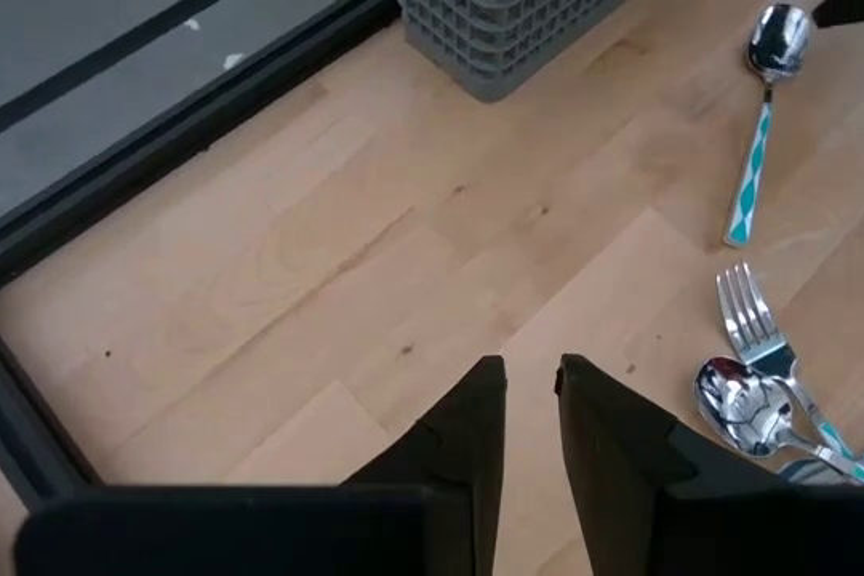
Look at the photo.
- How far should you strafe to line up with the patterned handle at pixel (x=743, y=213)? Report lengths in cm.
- 13.8 centimetres right
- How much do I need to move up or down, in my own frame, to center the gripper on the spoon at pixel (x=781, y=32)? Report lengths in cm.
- 10.0 centimetres up
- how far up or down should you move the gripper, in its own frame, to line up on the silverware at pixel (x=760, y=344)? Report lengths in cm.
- 6.3 centimetres down
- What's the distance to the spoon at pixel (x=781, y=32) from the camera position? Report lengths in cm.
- 32.9 centimetres
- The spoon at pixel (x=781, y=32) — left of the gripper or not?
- No
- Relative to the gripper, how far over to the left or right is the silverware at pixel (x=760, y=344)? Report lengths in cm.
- 13.3 centimetres right
